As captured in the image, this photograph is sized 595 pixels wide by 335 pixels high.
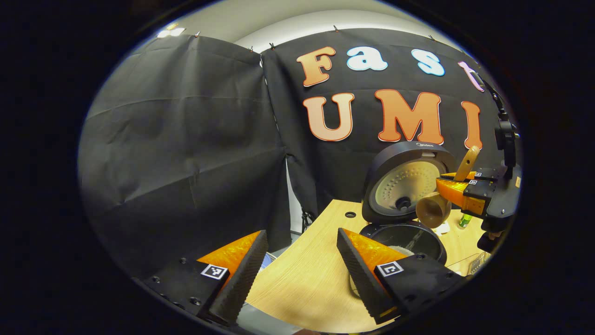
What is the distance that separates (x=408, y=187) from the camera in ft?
0.90

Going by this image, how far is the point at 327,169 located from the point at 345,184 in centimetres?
17.2

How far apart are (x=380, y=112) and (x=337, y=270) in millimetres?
797

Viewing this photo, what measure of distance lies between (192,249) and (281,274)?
46.3cm

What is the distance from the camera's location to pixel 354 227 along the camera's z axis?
549 millimetres

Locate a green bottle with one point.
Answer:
(464, 220)

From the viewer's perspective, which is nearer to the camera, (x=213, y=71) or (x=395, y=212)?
(x=395, y=212)

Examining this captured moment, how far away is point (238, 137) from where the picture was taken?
736 mm

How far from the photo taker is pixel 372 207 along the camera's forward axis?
32.0 centimetres

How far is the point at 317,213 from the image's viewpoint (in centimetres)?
123.7

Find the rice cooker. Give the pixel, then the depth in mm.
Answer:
(403, 235), 301 mm

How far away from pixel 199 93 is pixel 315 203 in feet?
3.88

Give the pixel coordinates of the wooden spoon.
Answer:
[433,210]

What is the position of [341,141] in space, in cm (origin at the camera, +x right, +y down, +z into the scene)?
(26.5, -18.6, 84.5)

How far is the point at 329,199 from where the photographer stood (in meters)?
1.08

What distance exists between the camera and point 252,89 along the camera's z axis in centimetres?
82.9

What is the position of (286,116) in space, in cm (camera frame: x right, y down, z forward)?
(-7.8, -42.7, 100.1)

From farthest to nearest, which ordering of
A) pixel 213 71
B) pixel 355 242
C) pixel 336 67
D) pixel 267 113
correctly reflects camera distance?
pixel 267 113
pixel 336 67
pixel 213 71
pixel 355 242

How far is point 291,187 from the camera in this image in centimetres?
117.8

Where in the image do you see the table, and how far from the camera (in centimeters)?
(307, 275), 32.1 centimeters

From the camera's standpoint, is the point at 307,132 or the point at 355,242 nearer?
the point at 355,242
